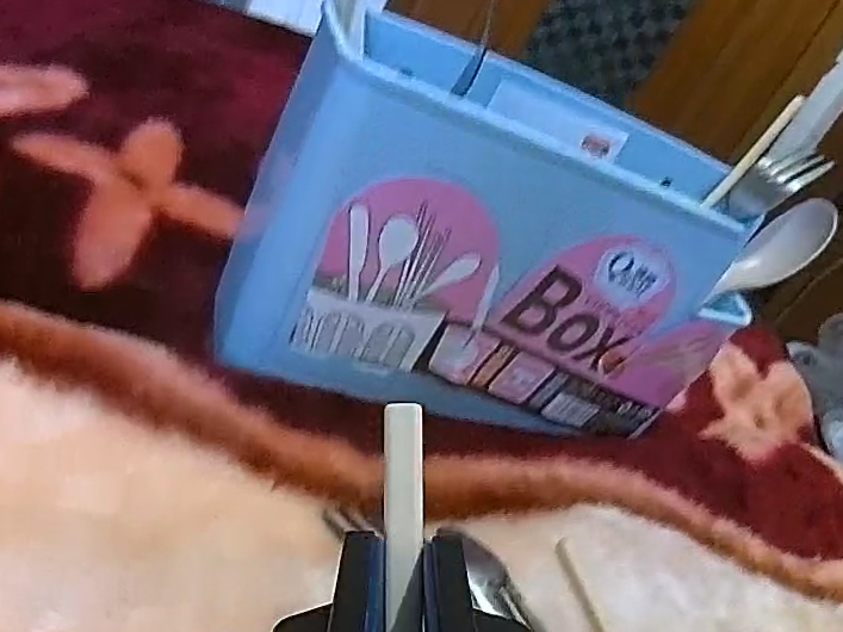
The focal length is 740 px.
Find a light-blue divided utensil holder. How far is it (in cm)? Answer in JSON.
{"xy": [515, 254], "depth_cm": 21.2}
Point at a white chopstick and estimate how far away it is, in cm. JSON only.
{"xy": [747, 168], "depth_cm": 28.1}
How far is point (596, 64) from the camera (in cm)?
137.4
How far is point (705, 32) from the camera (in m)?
1.290
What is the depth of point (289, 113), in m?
0.216
